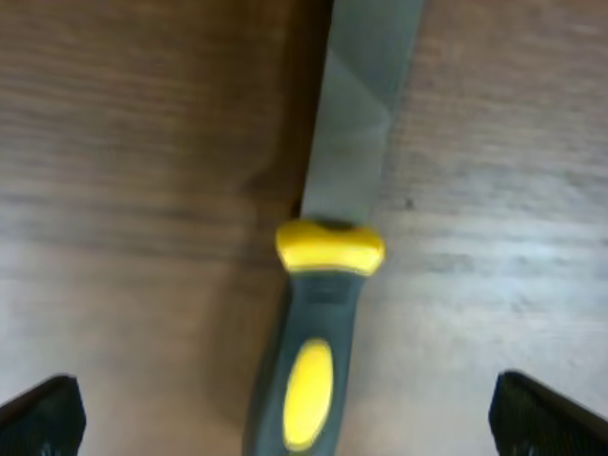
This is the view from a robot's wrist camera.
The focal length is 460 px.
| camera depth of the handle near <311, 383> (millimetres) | 122 |
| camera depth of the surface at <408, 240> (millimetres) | 124 |
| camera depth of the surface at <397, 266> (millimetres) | 128 |
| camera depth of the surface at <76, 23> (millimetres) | 87 |
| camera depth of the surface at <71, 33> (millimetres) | 88 |
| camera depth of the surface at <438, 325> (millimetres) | 142 |
